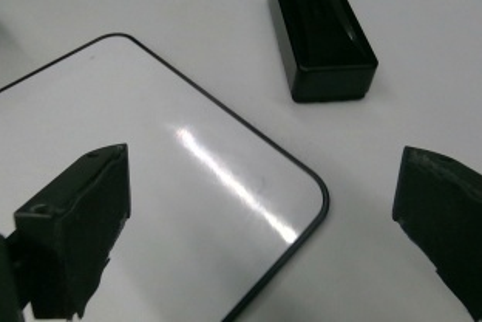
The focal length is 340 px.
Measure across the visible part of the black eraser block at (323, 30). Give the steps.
Physical size ≈ 5.3 cm
Opposite edges: (278, 42), (357, 22)
Size in pixels = √((357 − 278)² + (42 − 22)²) = 81 px
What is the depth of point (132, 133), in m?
0.200
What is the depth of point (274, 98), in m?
0.219
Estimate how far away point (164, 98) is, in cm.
21.7
